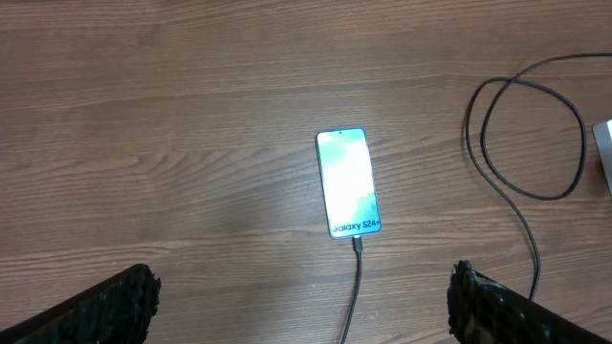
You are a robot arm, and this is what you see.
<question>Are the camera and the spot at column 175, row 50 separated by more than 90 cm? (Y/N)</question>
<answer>N</answer>
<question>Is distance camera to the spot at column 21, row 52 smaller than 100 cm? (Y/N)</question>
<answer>Y</answer>
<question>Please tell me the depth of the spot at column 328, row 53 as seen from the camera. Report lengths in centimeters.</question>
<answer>I'd estimate 49.7 cm.</answer>
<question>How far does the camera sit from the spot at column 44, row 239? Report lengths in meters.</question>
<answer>Estimated at 0.417 m.</answer>
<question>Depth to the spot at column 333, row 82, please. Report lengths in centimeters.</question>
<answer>I'd estimate 48.9 cm.</answer>
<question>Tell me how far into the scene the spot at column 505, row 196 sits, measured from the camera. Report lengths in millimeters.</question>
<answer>Close to 481 mm.</answer>
